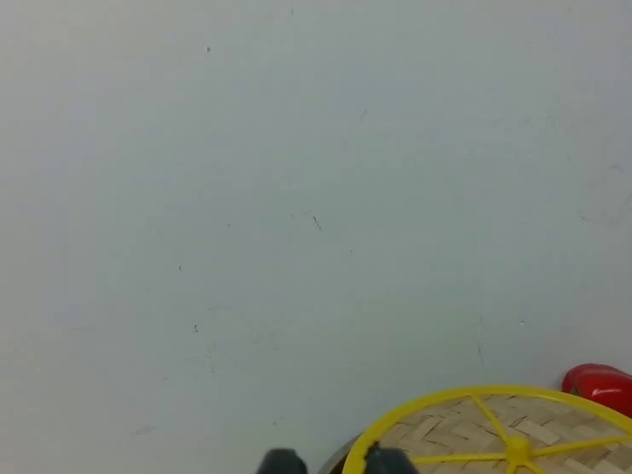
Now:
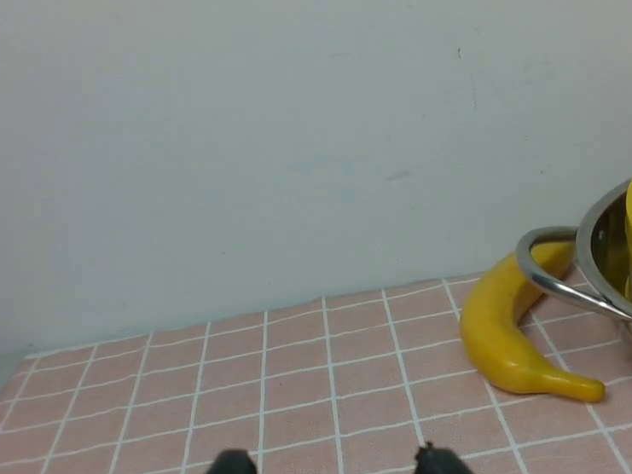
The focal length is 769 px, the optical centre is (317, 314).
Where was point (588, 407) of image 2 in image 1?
out of view
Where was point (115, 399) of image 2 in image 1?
out of view
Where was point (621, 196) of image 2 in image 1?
[339, 466]
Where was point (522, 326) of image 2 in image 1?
out of view
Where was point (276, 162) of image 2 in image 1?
[15, 426]
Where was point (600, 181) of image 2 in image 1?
[324, 429]
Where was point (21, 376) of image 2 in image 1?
out of view
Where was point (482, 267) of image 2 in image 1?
out of view
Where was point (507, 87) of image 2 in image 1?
[240, 356]
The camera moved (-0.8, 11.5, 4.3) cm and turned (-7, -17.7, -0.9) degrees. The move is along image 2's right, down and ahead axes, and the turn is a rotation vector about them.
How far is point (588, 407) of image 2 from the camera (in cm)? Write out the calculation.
Same point in image 1: out of view, so can't triangulate
Depth ≈ 42.4 cm
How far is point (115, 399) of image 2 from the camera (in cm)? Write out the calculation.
Same point in image 1: out of view, so can't triangulate
Depth ≈ 53.4 cm
